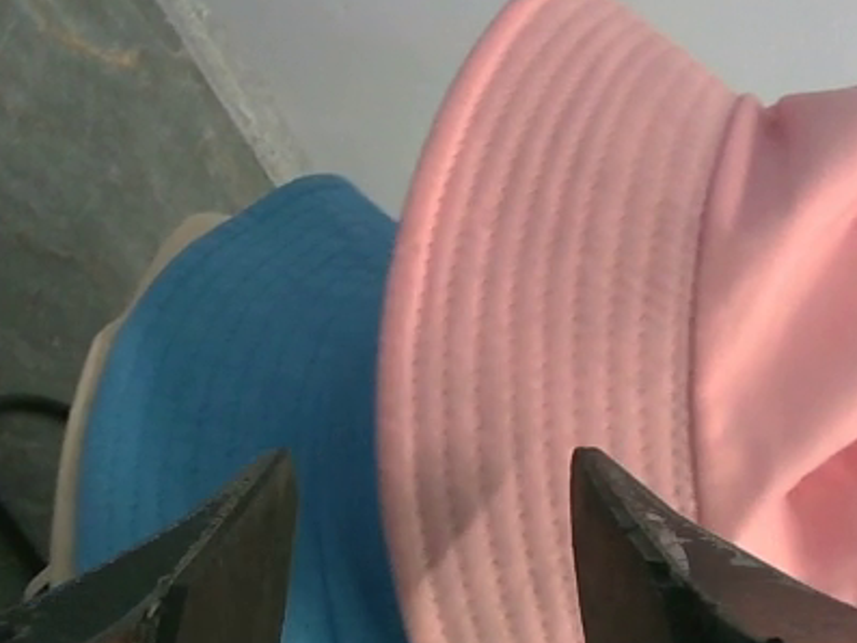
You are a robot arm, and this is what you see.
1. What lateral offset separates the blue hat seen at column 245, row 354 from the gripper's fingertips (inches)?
1.8 in to the left
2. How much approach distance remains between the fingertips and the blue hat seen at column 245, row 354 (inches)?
around 2.2 in
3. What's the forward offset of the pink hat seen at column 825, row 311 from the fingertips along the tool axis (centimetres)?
around 5.1 cm
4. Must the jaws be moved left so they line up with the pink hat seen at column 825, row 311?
no
